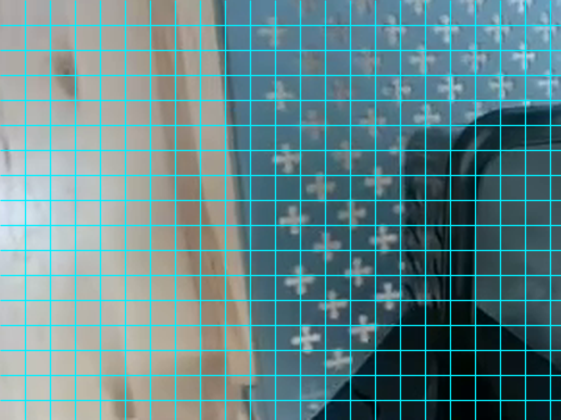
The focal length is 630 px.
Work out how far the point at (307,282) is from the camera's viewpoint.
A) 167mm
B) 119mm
A) 167mm

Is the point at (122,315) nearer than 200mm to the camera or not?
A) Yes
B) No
B) No

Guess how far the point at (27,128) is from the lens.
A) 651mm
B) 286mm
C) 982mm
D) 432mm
B) 286mm

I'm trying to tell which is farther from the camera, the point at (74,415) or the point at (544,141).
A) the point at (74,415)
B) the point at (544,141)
A) the point at (74,415)

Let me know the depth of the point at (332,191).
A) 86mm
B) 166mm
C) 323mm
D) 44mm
B) 166mm

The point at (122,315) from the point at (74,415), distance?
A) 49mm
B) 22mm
A) 49mm

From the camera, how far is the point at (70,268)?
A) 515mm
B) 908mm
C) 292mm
C) 292mm

